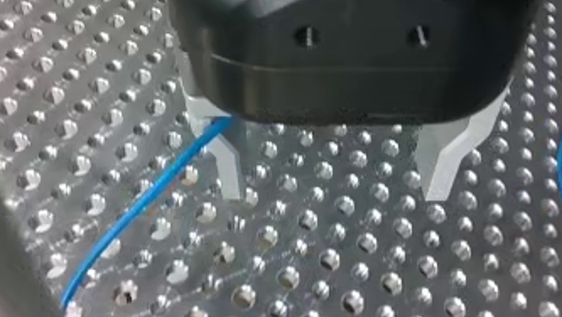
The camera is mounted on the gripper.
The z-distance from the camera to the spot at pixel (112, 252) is 0.20 m.
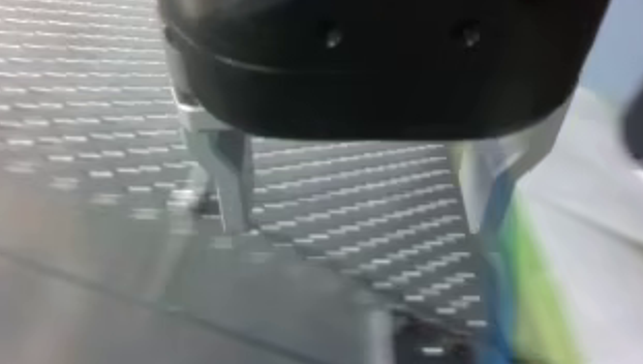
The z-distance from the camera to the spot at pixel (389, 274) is 0.36 m.
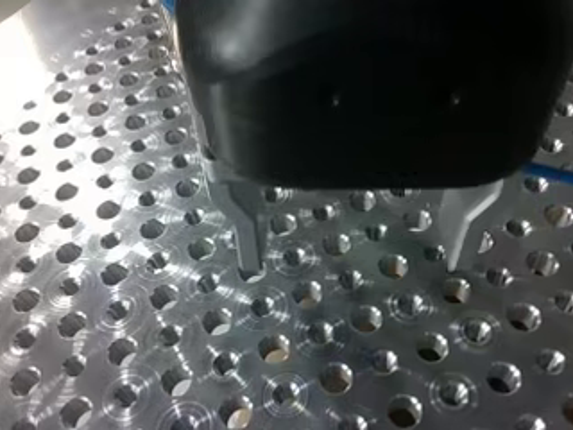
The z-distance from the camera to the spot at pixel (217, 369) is 0.16 m.
